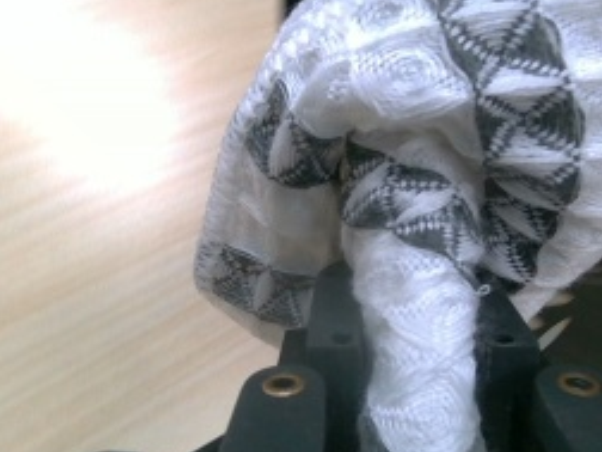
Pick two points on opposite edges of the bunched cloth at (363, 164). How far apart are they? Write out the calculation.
Physical size ≈ 6.5 cm
Endpoints: (241, 101), (578, 277)
Apparent size = √((578 - 241)² + (277 - 101)²) = 380 px
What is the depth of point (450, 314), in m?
0.08
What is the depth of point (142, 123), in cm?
23.7
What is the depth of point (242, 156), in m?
0.09
